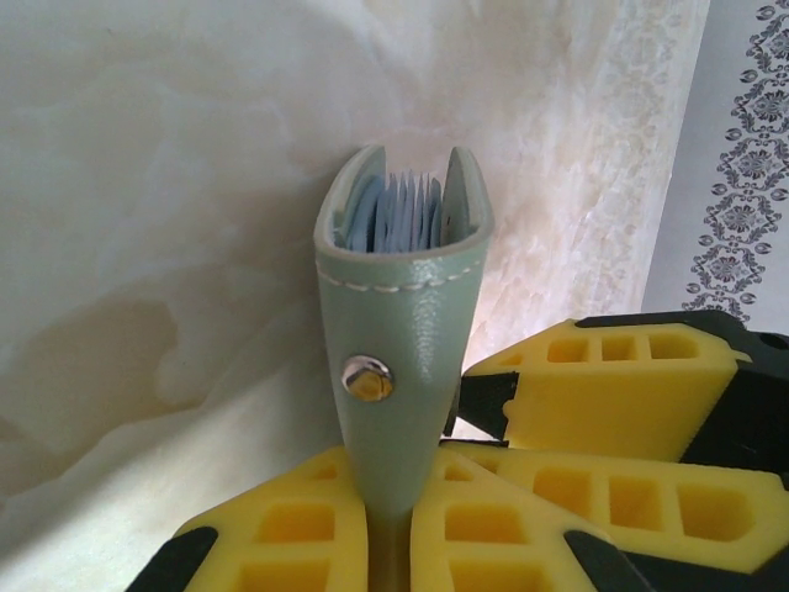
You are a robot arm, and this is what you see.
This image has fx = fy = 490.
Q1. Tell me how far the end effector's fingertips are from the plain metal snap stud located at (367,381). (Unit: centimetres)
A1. 4.0

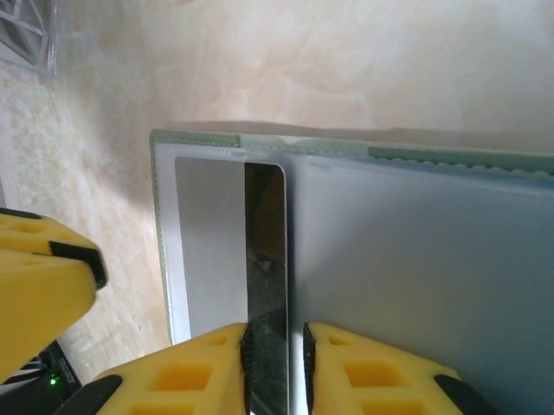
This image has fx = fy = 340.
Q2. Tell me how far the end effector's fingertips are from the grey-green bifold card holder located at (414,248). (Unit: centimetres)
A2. 4.4

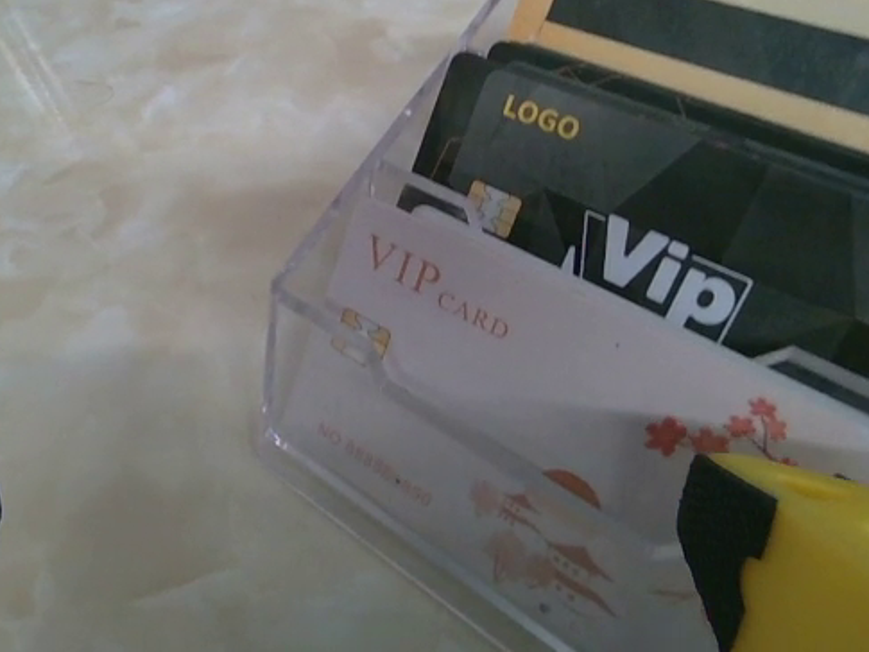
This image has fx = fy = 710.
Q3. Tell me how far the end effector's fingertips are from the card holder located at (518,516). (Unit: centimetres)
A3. 4.8

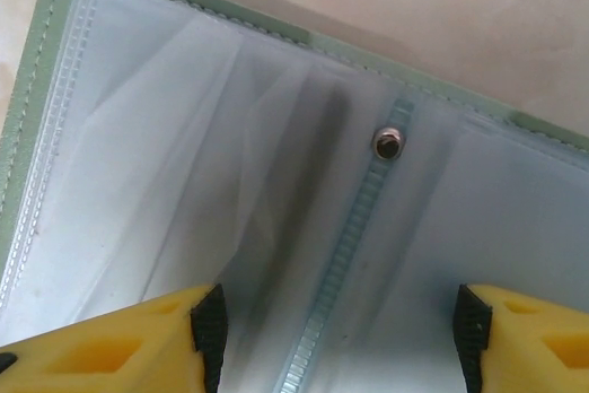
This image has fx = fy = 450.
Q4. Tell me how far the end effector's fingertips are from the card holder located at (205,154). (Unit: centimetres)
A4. 4.5

